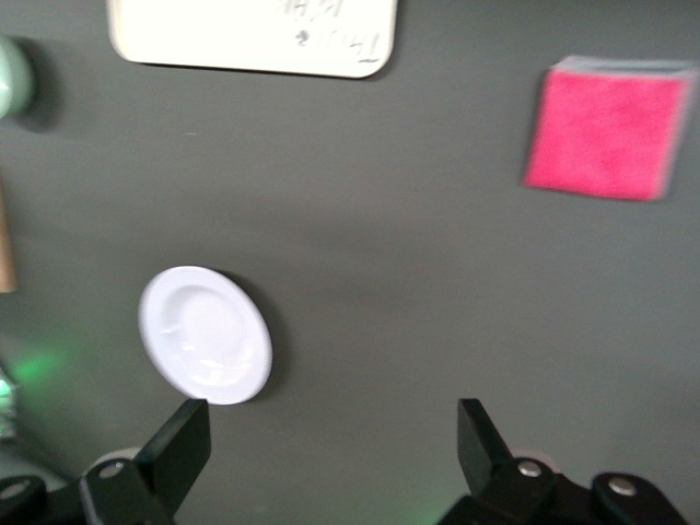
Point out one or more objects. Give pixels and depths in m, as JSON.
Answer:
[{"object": "plate", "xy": [205, 335], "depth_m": 0.649}]

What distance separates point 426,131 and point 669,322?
1.064 feet

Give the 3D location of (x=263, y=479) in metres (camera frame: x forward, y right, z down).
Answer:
(0.703, -0.152, 0.360)

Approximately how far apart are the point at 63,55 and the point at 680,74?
0.752 m

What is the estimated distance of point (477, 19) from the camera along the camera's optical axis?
41.8cm

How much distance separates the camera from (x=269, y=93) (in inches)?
20.18

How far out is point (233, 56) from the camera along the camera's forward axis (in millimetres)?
512

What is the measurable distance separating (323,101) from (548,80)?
24.1 centimetres

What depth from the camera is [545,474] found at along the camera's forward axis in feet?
0.334

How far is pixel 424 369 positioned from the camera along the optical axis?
0.544 metres

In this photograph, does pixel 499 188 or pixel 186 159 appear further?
pixel 186 159

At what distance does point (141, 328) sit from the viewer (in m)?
0.702

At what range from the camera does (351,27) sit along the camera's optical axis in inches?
18.01

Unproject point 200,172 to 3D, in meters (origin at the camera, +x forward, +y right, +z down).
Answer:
(0.578, -0.209, -0.126)

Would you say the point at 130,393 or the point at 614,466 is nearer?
the point at 614,466

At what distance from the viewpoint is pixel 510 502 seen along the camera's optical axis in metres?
0.092

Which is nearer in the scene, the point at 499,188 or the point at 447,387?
the point at 499,188

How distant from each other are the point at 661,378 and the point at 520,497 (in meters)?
0.470
